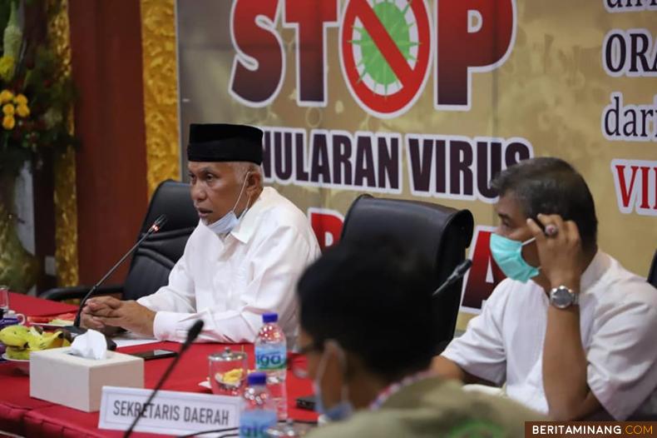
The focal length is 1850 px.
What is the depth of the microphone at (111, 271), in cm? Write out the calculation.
Opposite edges: (163, 214), (73, 324)
Real size across the line of sight ~ 42.8 cm
Apparent size = sqrt((163 - 73)**2 + (324 - 214)**2) = 142 px
Distance = focal length * real size / apparent size = 1850 * 42.8 / 142 = 557.6 cm
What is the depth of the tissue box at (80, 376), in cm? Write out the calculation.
Opposite edges: (29, 375), (144, 385)
Real size across the line of sight ~ 27.1 cm
Apparent size = sqrt((144 - 29)**2 + (385 - 375)**2) = 115 px
Distance = focal length * real size / apparent size = 1850 * 27.1 / 115 = 436.0 cm
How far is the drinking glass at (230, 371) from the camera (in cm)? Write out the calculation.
Opposite edges: (227, 348), (227, 395)
Real size across the line of sight ~ 11.0 cm
Apparent size = 395 - 348 = 47 px
Distance = focal length * real size / apparent size = 1850 * 11.0 / 47 = 433.0 cm
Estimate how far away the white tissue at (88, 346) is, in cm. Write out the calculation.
Opposite edges: (68, 348), (107, 348)
Real size across the line of sight ~ 9.3 cm
Apparent size = 107 - 68 = 39 px
Distance = focal length * real size / apparent size = 1850 * 9.3 / 39 = 441.2 cm
